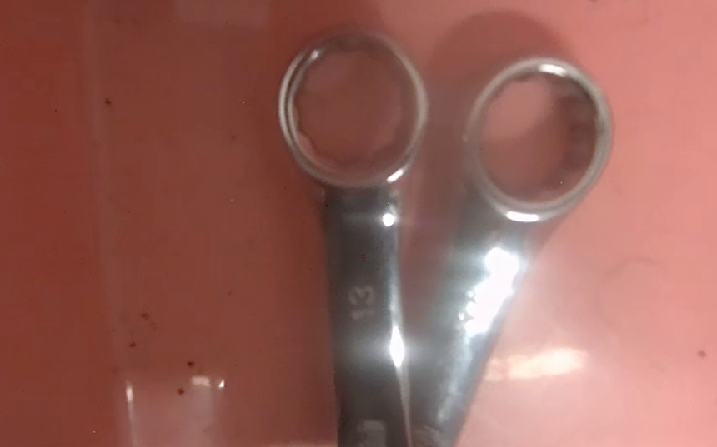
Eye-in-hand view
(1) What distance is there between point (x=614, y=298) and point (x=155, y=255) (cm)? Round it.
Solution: 8 cm
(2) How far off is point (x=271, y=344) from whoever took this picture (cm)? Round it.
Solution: 10 cm
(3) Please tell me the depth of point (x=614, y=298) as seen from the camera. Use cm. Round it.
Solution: 10 cm
